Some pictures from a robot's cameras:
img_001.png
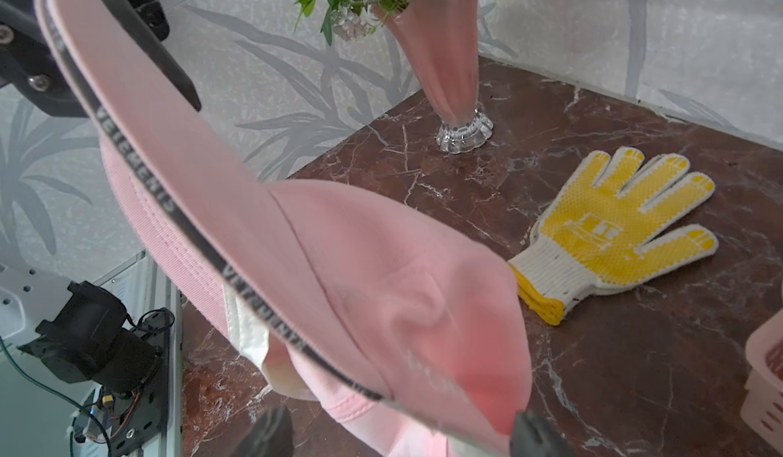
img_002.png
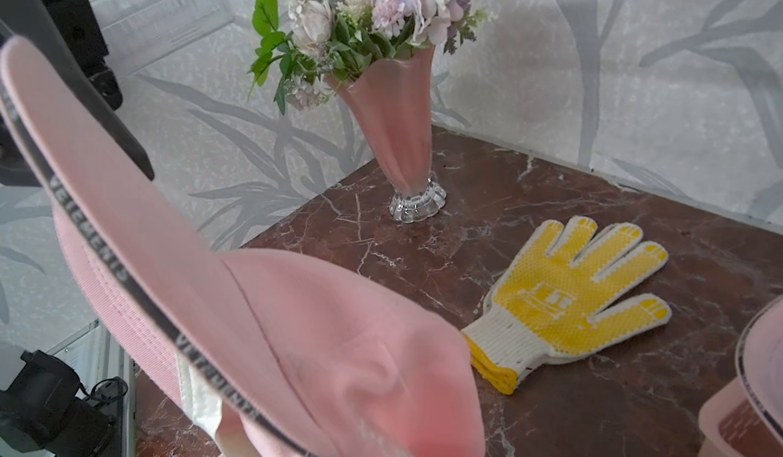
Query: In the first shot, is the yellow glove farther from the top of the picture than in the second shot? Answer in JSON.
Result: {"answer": "no"}
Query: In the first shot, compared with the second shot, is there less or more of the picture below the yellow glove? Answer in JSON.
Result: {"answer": "more"}
